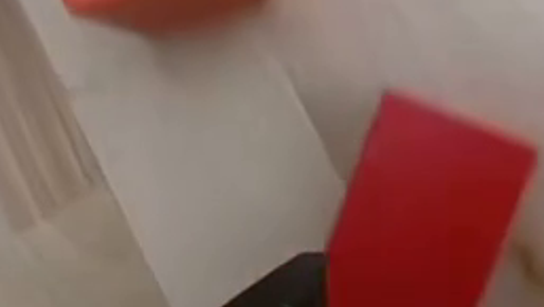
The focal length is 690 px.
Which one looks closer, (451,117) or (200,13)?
(451,117)

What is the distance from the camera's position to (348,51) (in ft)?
0.452

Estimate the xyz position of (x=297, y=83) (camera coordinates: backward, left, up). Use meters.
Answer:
(-0.142, -0.006, 0.014)

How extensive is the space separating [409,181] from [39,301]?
92 mm

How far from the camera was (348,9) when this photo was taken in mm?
137

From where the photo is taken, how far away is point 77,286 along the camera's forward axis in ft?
0.528

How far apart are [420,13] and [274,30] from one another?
0.030 metres

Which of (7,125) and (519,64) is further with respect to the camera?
(7,125)

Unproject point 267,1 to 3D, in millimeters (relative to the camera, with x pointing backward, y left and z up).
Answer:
(-143, 0, 31)

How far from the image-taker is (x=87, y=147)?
159 mm

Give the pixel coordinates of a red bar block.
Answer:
(418, 265)

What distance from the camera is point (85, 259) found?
0.160 metres

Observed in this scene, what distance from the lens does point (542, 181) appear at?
0.125 metres

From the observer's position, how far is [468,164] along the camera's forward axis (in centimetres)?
11.7

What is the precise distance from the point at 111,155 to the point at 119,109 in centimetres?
1.0

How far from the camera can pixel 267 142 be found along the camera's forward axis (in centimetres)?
14.4
